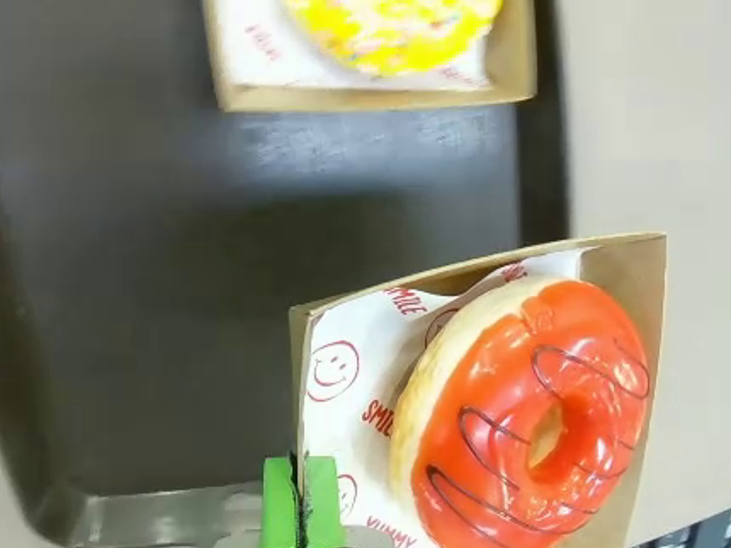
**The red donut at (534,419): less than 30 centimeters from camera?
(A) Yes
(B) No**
A

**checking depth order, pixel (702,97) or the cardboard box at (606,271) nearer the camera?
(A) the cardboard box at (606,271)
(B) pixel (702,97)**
A

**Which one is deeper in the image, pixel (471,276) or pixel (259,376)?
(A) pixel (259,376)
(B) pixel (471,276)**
A

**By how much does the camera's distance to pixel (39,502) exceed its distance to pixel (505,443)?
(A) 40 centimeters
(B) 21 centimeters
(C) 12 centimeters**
C

